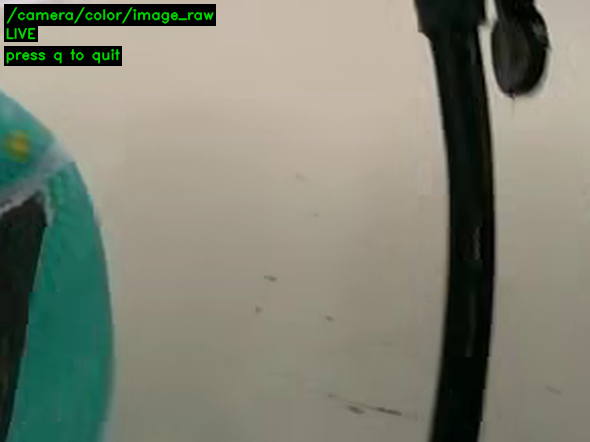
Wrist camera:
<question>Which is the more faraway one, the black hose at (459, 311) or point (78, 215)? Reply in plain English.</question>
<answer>Between the black hose at (459, 311) and point (78, 215), the one lying at greater depth is point (78, 215).</answer>
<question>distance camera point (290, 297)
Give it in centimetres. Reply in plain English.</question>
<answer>The camera's distance to point (290, 297) comes out to 28.0 cm.</answer>
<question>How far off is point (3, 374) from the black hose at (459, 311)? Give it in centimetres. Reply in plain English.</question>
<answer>The distance separating the black hose at (459, 311) and point (3, 374) is roughly 6.9 cm.</answer>
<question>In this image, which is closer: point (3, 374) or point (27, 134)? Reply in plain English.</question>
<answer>Comparing point (3, 374) and point (27, 134), the smaller distance from the camera belongs to point (3, 374).</answer>
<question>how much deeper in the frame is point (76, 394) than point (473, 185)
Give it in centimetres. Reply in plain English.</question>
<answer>The range offset of point (76, 394) beyond point (473, 185) is 2.8 cm.</answer>
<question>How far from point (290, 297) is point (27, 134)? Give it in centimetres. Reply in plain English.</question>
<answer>The distance separating point (27, 134) and point (290, 297) is roughly 14.1 cm.</answer>
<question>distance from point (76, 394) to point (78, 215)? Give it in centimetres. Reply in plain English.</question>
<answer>The vector from point (76, 394) to point (78, 215) has a length of 3.3 cm.</answer>
